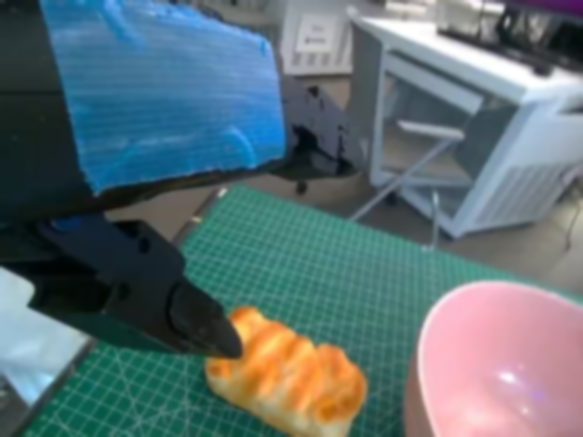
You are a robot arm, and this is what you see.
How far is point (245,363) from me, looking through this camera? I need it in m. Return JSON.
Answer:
{"answer_m": 0.233}
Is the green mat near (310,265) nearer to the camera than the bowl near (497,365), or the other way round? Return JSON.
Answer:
{"answer": "bowl"}
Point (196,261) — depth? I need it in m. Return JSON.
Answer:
{"answer_m": 0.345}
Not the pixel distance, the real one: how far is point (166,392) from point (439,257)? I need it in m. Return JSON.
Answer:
{"answer_m": 0.328}
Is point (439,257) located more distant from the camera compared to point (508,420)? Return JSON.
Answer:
{"answer": true}
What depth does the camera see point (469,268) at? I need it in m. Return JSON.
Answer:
{"answer_m": 0.424}
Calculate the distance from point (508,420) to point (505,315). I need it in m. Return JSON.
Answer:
{"answer_m": 0.081}
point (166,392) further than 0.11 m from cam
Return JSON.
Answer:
{"answer": true}
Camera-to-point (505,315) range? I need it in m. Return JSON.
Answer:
{"answer_m": 0.271}
